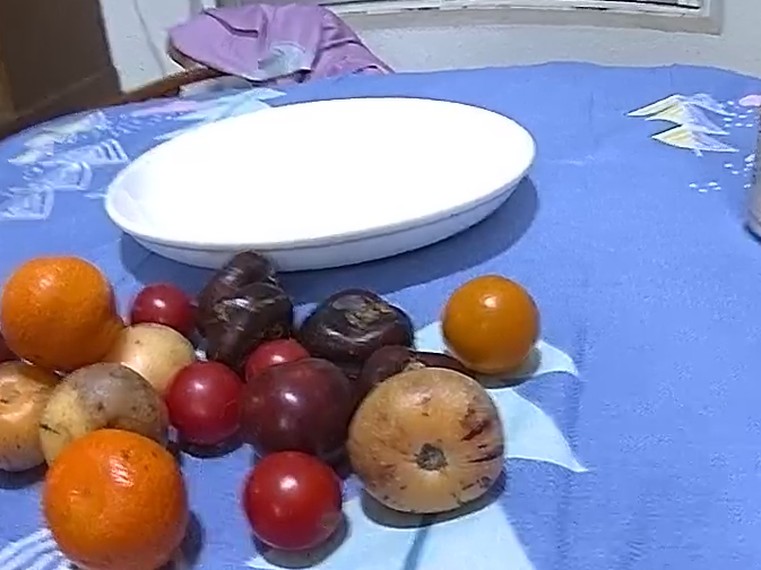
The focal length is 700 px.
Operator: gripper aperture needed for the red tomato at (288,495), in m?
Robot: 0.029
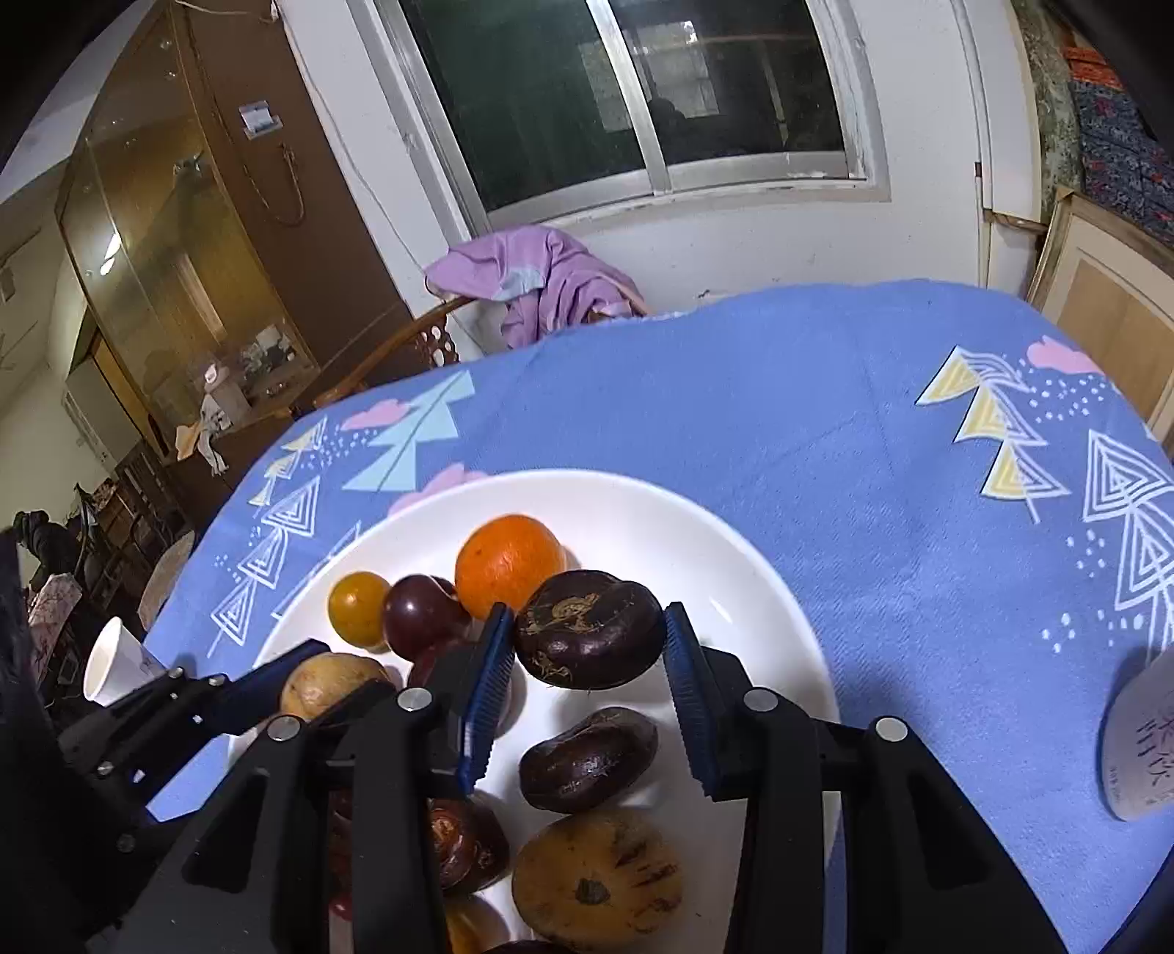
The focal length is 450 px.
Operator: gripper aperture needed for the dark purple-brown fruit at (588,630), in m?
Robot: 0.039
